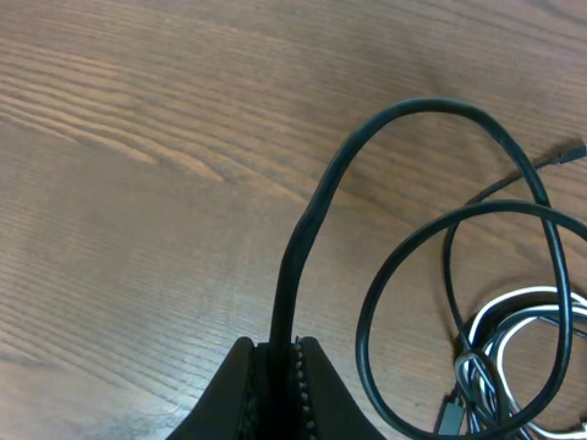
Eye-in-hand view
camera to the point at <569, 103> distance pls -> 13.3 in
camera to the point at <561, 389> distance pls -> 11.7 in
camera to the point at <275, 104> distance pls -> 13.5 in
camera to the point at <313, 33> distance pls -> 14.0 in
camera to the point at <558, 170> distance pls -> 12.9 in
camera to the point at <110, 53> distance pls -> 14.1 in
